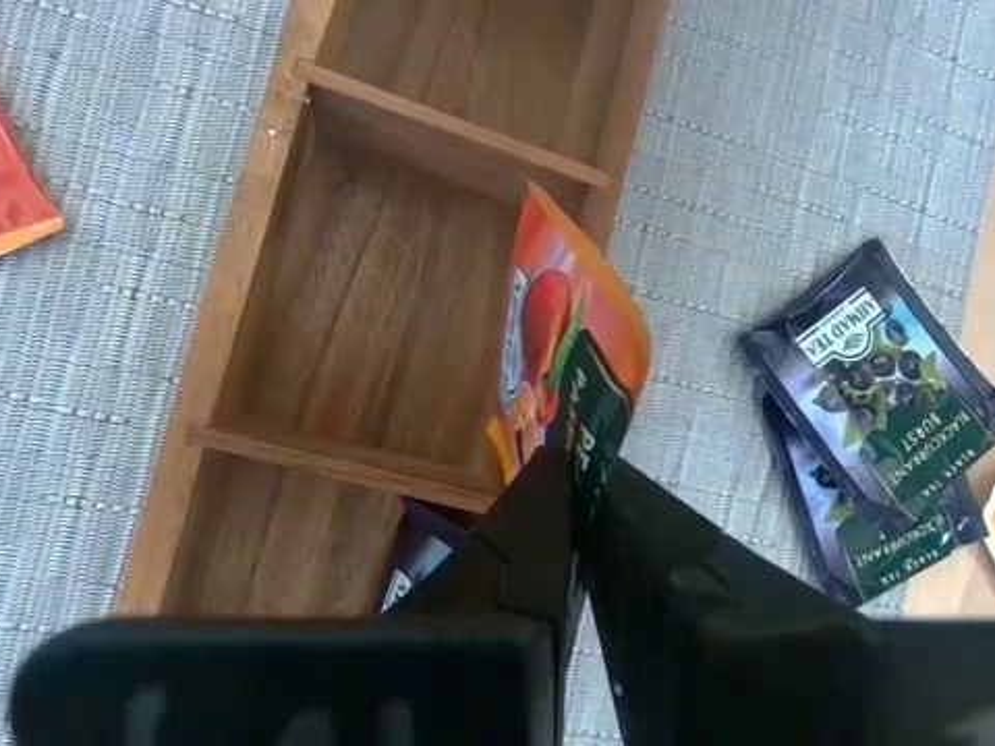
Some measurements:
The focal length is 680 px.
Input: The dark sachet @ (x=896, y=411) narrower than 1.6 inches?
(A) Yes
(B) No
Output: B
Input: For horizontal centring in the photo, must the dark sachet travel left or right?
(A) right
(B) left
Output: B
